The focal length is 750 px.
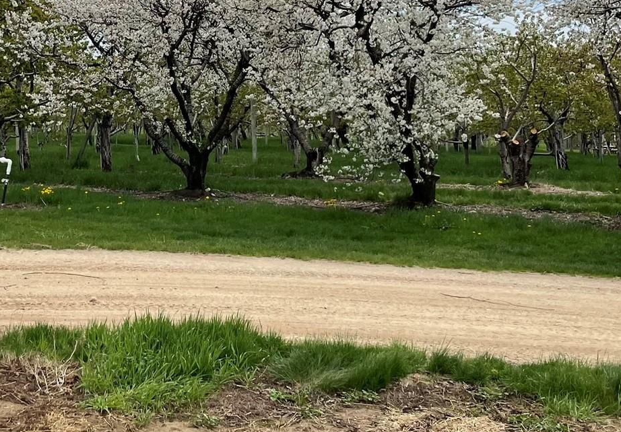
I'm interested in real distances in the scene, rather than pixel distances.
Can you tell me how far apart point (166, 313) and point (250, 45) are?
13.6m

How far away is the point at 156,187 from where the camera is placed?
72.6 ft

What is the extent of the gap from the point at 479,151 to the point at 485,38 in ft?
142

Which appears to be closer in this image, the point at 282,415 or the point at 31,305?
the point at 282,415

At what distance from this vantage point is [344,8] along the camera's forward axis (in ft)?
56.9

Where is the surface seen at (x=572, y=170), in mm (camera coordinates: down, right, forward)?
(-2088, 12083, 34611)

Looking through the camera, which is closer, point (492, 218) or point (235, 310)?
point (235, 310)

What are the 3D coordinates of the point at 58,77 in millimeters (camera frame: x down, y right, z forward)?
(-4240, -7713, 22968)

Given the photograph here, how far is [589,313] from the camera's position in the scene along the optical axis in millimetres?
8871

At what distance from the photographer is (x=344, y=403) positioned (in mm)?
5235

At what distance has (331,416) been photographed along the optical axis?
499cm

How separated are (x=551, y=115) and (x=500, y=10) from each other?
18072 mm

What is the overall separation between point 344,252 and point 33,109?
48.0ft

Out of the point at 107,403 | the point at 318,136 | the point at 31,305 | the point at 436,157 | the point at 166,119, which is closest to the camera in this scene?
the point at 107,403

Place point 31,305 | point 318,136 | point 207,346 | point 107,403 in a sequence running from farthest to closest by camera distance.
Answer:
point 318,136
point 31,305
point 207,346
point 107,403

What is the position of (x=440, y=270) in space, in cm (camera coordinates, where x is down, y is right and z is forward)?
(85, 201, 1152)

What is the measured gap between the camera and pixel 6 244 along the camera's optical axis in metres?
11.9

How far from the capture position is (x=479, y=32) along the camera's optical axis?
1764 centimetres

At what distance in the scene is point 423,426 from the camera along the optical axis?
15.8ft

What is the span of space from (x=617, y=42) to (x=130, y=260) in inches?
551

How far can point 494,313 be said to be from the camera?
8683 millimetres

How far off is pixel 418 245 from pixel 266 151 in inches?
1432

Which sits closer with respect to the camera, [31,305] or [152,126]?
[31,305]
